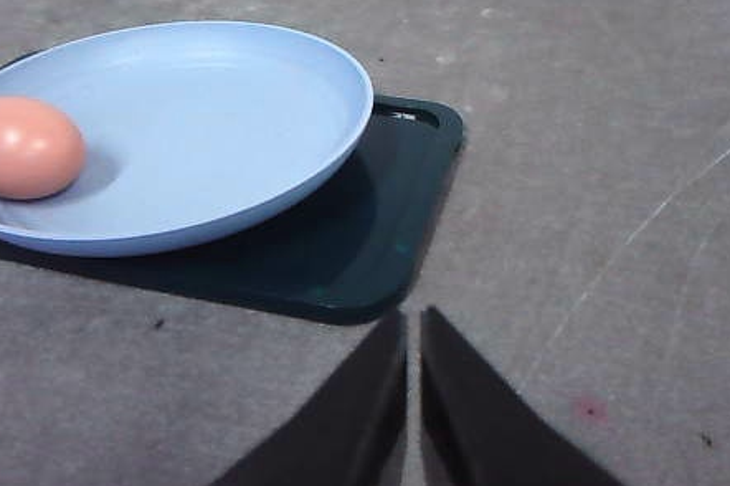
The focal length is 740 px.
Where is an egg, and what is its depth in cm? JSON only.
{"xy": [17, 147], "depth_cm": 30.7}
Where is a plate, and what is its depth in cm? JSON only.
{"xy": [215, 123], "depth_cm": 38.2}
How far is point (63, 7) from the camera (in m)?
0.531
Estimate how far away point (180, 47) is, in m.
0.429
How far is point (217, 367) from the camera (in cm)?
26.5
